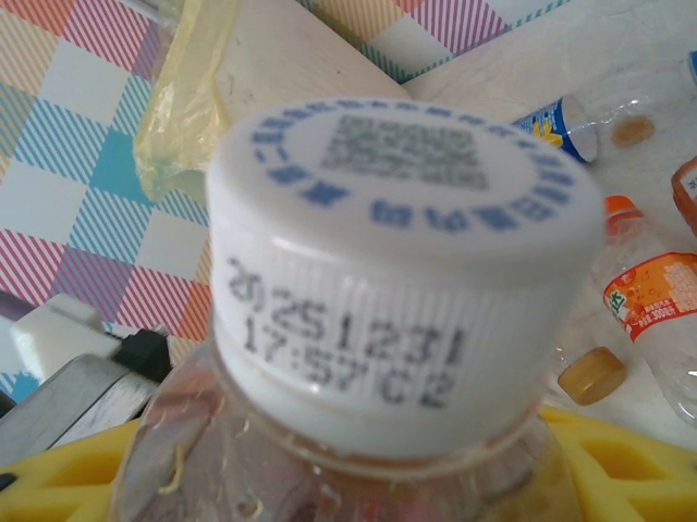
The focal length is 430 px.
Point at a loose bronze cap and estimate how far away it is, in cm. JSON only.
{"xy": [594, 375], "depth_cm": 27.0}
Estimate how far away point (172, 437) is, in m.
0.06
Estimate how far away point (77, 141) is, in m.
0.57
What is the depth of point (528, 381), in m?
0.06
